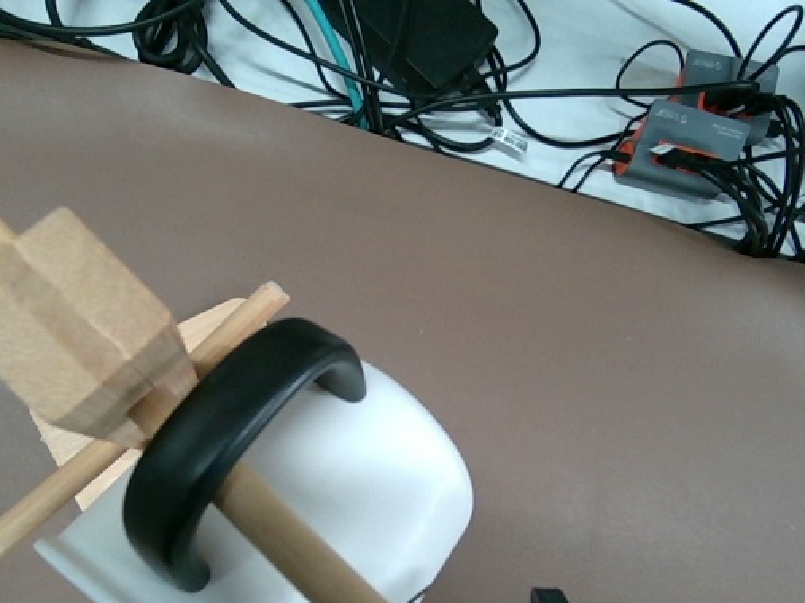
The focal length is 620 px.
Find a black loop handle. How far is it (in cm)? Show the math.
Location: (202, 438)
Edges: (140, 555), (328, 333)
Size in the image = √((328 - 140)² + (555 - 333)²) = 291 px
Physical size ≈ 5.5 cm
Distance from the camera = focal length × physical size / size in the image = 620 × 5.5 / 291 = 11.7 cm
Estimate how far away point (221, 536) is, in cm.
13.8
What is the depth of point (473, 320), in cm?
48.2
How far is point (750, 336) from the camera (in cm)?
53.8
